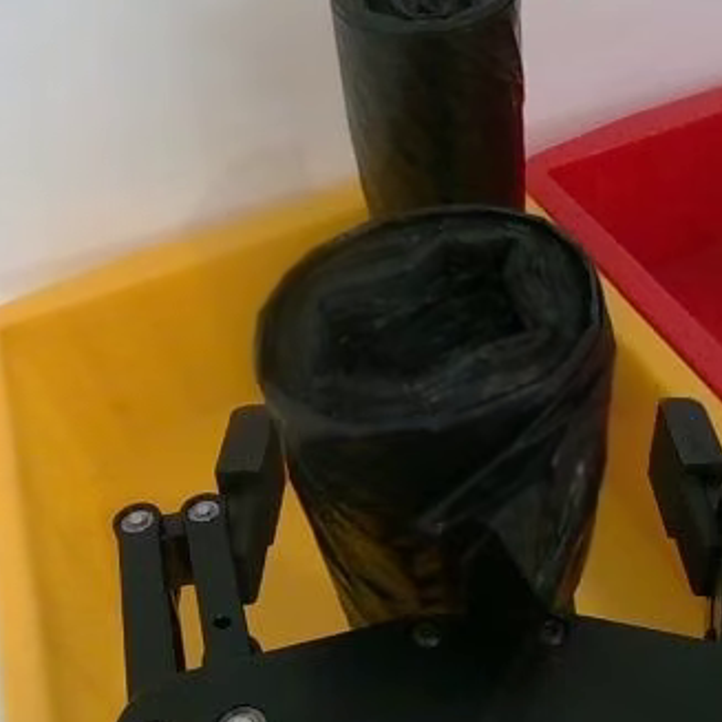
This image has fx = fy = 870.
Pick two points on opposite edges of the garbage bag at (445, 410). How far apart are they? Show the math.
Actual size ≈ 4.6 cm
Opposite edges: (280, 422), (608, 400)
Size in the image = √((608 − 280)² + (422 − 400)²) = 329 px
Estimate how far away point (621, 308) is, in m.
0.253
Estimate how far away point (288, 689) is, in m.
0.112
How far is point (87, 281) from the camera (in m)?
0.276
